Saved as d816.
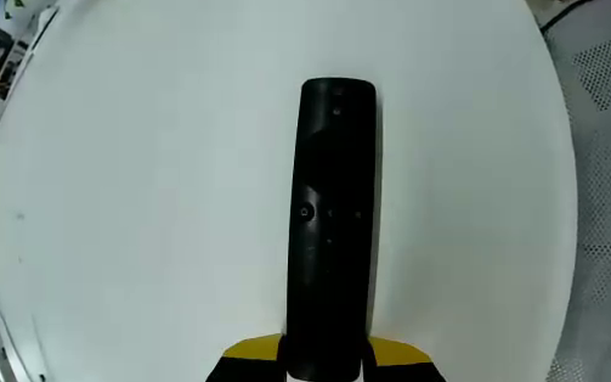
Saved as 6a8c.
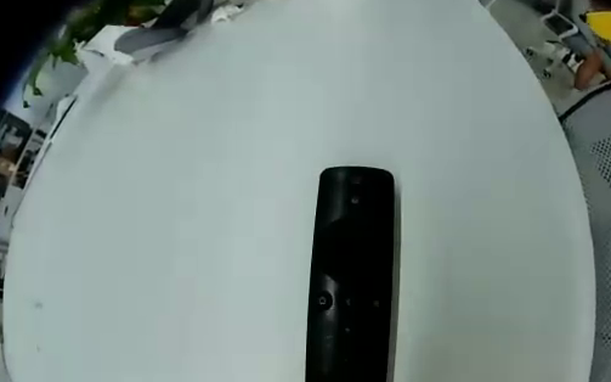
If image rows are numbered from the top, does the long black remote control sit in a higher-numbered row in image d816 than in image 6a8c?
no

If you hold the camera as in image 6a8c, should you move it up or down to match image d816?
down

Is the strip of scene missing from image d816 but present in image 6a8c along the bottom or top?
top

